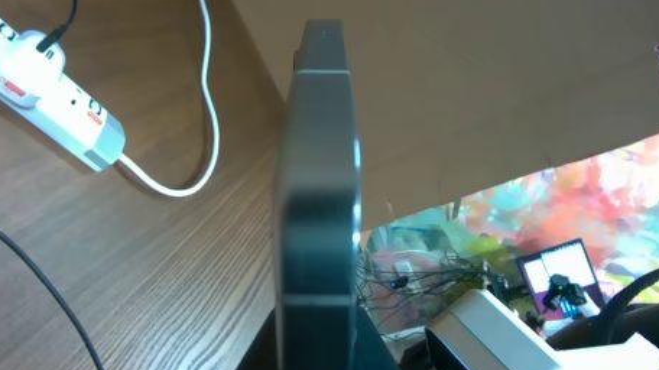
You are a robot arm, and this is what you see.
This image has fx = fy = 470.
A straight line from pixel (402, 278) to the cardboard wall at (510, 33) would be 1.96 m long.
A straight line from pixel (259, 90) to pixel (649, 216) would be 2.12 m long.
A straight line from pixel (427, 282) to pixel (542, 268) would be 0.59 m long.
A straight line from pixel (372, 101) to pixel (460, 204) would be 1.64 m long.
